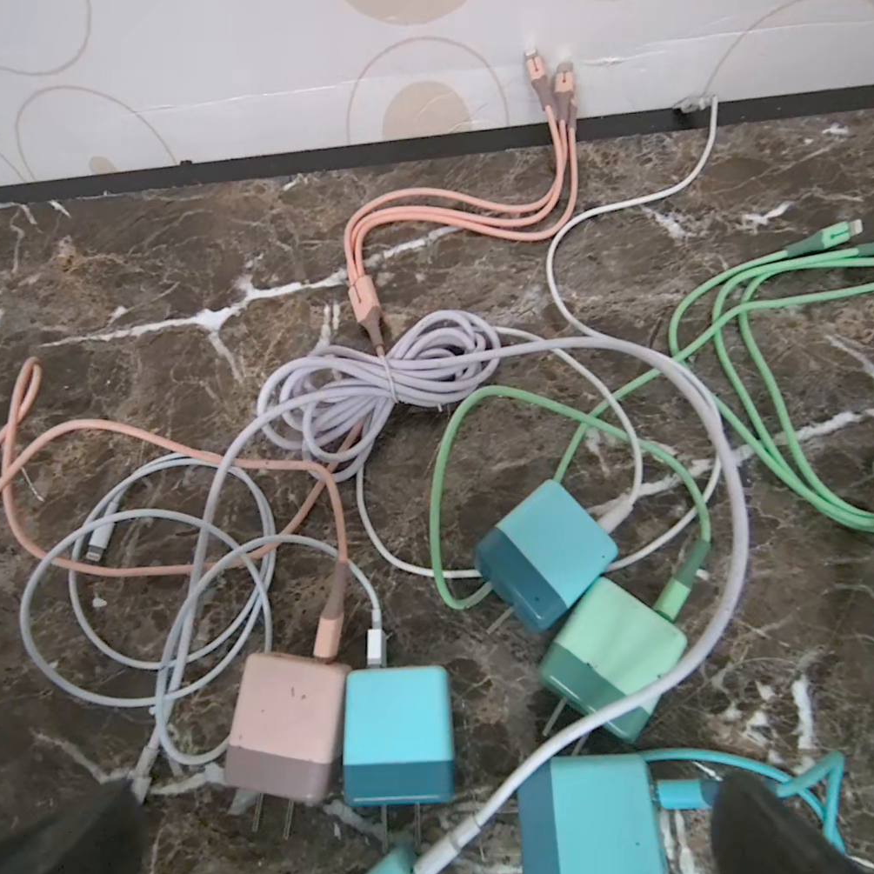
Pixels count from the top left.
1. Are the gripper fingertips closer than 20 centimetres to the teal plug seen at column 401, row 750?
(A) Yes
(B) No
(A)
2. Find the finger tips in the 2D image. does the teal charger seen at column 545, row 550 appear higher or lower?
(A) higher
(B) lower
(A)
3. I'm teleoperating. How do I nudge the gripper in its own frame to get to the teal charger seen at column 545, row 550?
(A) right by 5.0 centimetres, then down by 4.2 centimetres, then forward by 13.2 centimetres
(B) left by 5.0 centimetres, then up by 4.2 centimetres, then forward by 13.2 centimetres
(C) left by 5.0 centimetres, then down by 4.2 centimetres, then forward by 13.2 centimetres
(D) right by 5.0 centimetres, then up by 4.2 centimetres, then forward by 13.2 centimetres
(A)
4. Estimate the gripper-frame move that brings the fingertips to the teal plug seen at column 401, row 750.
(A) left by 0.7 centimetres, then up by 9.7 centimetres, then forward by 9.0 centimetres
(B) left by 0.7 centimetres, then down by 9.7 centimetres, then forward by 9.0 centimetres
(B)
